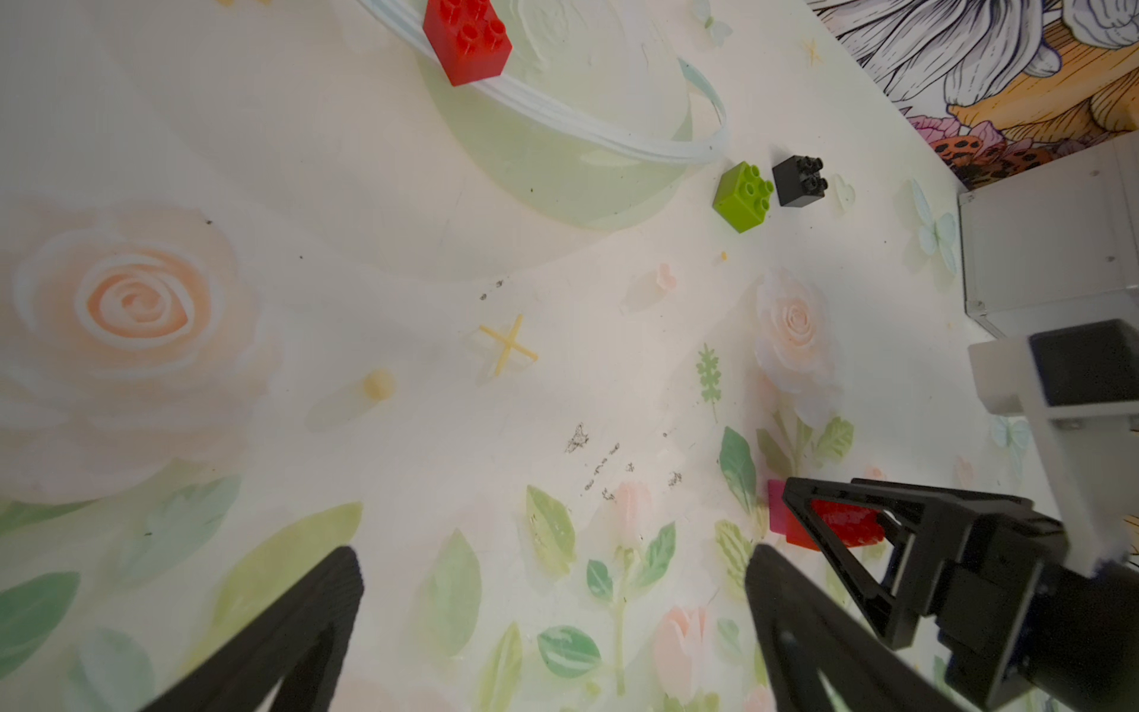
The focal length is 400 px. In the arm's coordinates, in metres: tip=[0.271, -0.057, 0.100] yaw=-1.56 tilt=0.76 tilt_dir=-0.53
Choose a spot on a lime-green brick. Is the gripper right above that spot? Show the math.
Lime-green brick: at (741, 201)
Going straight down, the gripper lands at: (464, 497)
Error right in the picture ~ 0.185 m
Error up in the picture ~ 0.172 m
Picture right, in the arm's axes = (cos(yaw), sin(yaw)) = (cos(-1.56), sin(-1.56)) = (0.011, -1.000)
Picture up, in the arm's axes = (-sin(yaw), cos(yaw)) = (1.000, 0.011)
Move = error right * picture right + error up * picture up = 0.185 * (0.011, -1.000) + 0.172 * (1.000, 0.011) = (0.174, -0.183) m
Goal = tip + move = (0.271, -0.057) + (0.174, -0.183) = (0.445, -0.240) m
Length of the move = sqrt(0.174**2 + (-0.183)**2) = 0.253 m
Lined up (within 0.02 m)? 0.253 >= 0.02, so no
